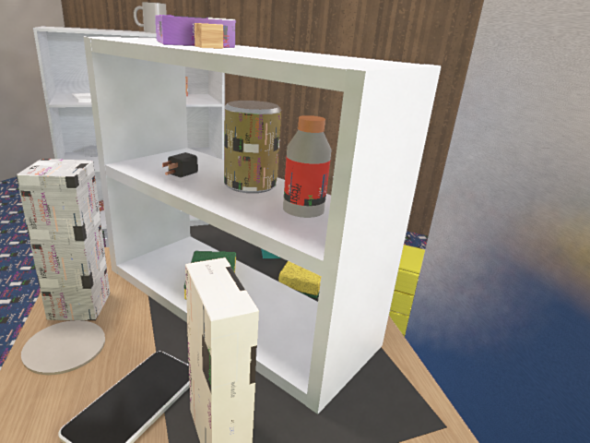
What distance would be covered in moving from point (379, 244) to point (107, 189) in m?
0.426

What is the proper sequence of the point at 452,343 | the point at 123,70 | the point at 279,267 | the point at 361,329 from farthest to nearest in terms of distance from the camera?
the point at 452,343 → the point at 279,267 → the point at 123,70 → the point at 361,329

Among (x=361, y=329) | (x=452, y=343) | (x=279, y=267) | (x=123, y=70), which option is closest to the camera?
(x=361, y=329)

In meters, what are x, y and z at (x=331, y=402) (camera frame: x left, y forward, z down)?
(-0.043, 0.496, 0.213)

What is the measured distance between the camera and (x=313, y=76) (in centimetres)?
35.6

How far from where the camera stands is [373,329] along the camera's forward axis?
21.43 inches

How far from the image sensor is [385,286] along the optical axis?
0.527 m

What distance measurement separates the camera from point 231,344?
1.103 feet

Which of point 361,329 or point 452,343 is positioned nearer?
point 361,329

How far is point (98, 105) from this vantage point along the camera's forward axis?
23.02 inches

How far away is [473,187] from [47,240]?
0.724 metres

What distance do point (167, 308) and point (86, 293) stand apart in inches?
4.62

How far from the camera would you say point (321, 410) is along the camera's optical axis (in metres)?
0.485

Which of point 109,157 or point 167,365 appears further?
point 109,157

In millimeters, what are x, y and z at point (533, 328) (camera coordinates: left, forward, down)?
(-379, 688, 170)

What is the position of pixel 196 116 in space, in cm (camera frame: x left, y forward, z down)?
(44.8, 189.4, -47.7)

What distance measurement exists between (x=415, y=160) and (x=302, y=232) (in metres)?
0.147

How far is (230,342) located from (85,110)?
169.0 centimetres

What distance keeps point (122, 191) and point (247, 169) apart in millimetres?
246

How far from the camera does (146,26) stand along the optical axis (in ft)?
5.196

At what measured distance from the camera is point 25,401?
1.504ft

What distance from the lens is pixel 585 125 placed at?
590 mm

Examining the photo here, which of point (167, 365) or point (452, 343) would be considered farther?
point (452, 343)
